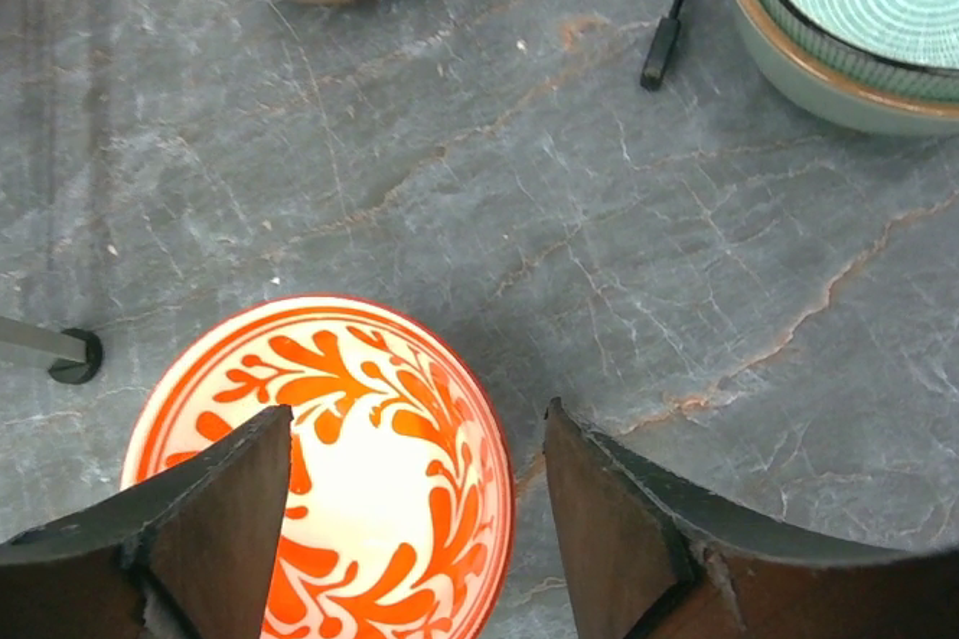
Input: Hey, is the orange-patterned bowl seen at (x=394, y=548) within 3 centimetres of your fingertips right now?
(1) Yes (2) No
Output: (2)
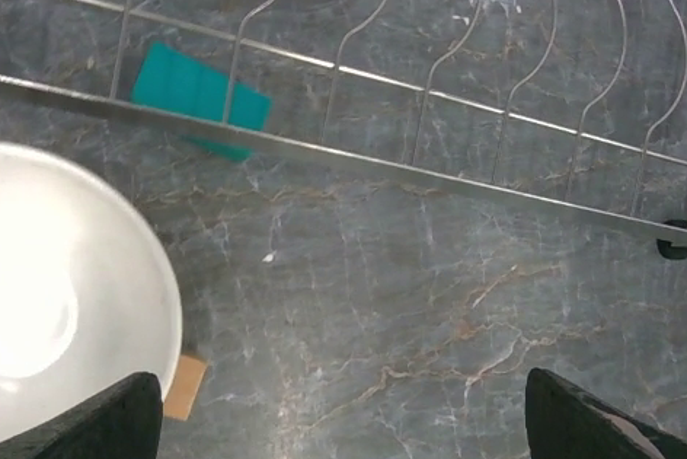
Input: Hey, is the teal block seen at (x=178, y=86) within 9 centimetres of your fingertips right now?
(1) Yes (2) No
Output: (2)
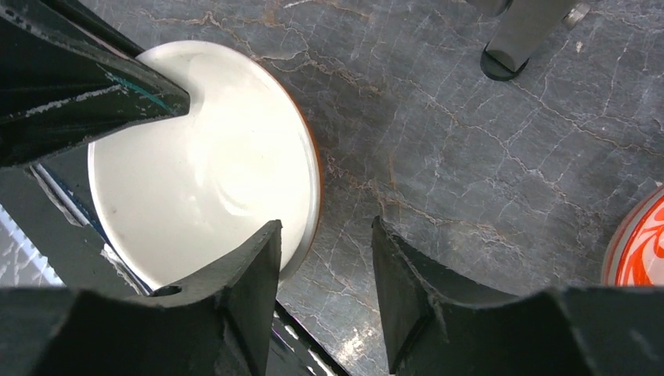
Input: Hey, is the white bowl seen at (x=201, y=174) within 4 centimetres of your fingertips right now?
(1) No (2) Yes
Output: (1)
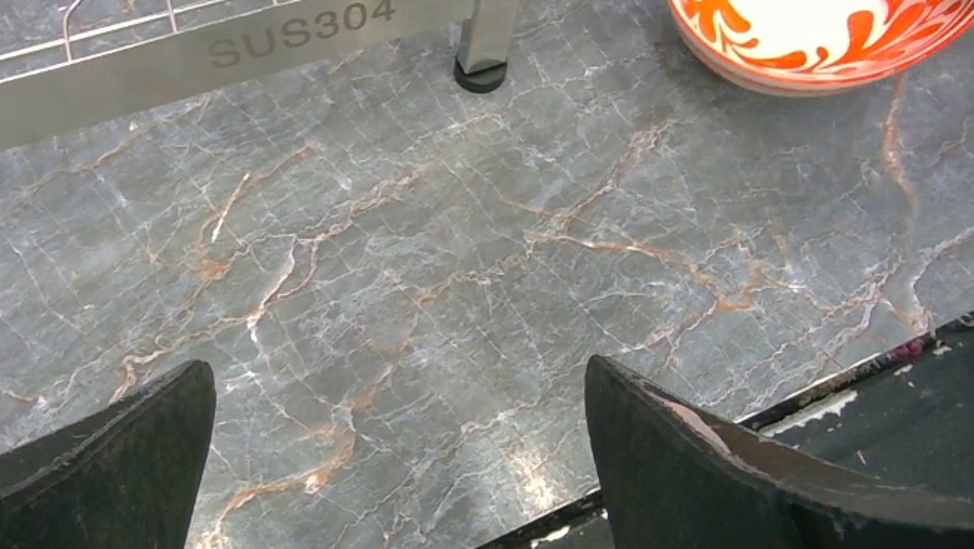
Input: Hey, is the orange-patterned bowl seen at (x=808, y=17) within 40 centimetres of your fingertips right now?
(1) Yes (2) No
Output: (1)
